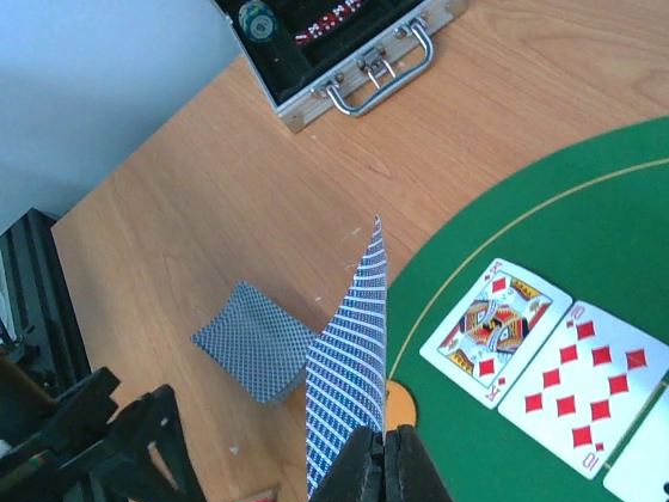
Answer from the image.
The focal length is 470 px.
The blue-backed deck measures 5.9 centimeters across.
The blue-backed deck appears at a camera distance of 35.2 centimeters.
